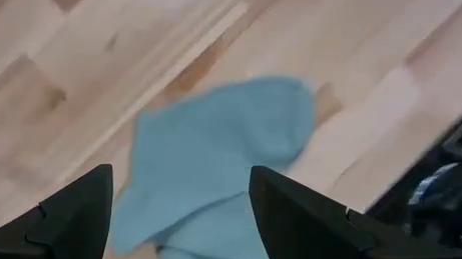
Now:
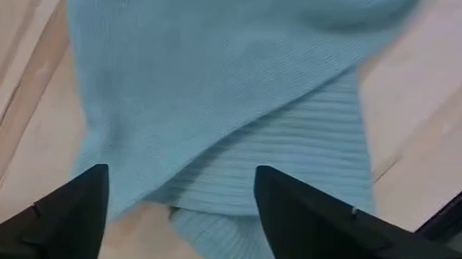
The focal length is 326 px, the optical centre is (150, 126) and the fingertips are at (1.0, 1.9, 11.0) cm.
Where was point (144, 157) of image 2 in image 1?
[155, 211]
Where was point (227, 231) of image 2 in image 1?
out of view
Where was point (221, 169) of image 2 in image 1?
[195, 227]
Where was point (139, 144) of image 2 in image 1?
[154, 203]
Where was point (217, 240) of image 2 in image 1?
out of view
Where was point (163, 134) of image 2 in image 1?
[168, 200]
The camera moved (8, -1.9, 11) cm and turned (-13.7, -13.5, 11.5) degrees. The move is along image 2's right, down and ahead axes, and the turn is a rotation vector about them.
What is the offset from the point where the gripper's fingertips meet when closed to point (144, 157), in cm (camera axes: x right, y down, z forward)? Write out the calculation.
Same point in image 1: (155, 211)
Lens distortion: small
Corrected for the turn = (155, 211) rotated by (13.7, 13.5, -11.5) degrees = (241, 122)
Shift in x = 241 - 144 = 97 px
Pixels from centre = 241 - 150 = 91 px
Depth = (focal length × move right - pixels from centre × move ahead) / shift = (326 × 8 - 91 × 11) / 97 = (2608 - 1001) / 97 = 1607 / 97 = 16.6 cm
Right of the camera = (x - centre x) × depth / focal length = (144 - 150) × 16.6 / 326 = -0.3 cm
Down from the camera = (y - centre y) × depth / focal length = (157 - 126) × 16.6 / 326 = 1.6 cm
From the fingertips = (right, down, depth) - fingertips = (-0.3, 1.6, 16.6) - (1.0, 1.9, 11.0) = (-1.3, -0.3, 5.6) cm
Would the fingertips close on that exact spot? no
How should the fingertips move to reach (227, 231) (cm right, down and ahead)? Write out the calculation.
Same point in image 1: out of view, so can't triangulate
Estimated depth ≈ 17.3 cm
Right of the camera = (x - centre x) × depth / focal length = (227 - 150) × 17.3 / 326 = 4.1 cm
Down from the camera = (y - centre y) × depth / focal length = (231 - 126) × 17.3 / 326 = 5.6 cm
From the fingertips = (right, down, depth) - fingertips = (4.1, 5.6, 17.3) - (1.0, 1.9, 11.0) = (3.1, 3.7, 6.3) cm
Would the fingertips close on that exact spot? no
